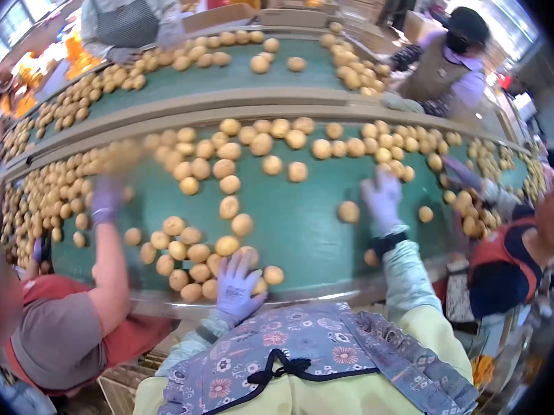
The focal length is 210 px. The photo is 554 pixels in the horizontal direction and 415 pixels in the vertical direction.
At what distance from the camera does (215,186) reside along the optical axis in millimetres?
598

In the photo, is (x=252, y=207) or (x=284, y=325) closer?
(x=284, y=325)

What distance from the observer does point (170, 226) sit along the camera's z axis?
0.518 metres

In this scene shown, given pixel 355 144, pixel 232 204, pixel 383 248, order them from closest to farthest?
1. pixel 383 248
2. pixel 232 204
3. pixel 355 144

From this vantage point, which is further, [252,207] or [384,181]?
[252,207]

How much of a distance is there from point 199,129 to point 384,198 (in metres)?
0.559

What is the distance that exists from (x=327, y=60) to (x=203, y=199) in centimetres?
73.9

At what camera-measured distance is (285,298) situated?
0.529 meters

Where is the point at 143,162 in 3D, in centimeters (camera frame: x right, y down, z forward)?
(-41.7, -14.0, 56.5)

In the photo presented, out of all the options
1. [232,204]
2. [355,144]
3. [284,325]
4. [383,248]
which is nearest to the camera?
[284,325]

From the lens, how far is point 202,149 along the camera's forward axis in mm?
572

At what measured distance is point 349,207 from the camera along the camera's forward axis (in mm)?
546

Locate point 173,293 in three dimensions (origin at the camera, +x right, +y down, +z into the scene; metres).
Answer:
(-0.312, 0.264, 0.554)

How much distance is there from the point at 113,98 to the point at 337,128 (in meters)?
0.942

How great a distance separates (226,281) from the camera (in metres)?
0.463

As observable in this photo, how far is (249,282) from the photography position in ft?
1.558

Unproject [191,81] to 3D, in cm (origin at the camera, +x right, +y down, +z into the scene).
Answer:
(-32.7, -48.9, 67.3)

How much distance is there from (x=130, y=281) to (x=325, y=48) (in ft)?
3.779

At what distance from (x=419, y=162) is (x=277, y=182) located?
54.3 cm

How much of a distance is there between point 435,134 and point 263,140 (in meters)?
0.741

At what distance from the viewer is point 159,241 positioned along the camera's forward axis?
20.59 inches

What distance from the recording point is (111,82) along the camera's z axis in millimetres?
624

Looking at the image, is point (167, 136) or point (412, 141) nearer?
point (167, 136)
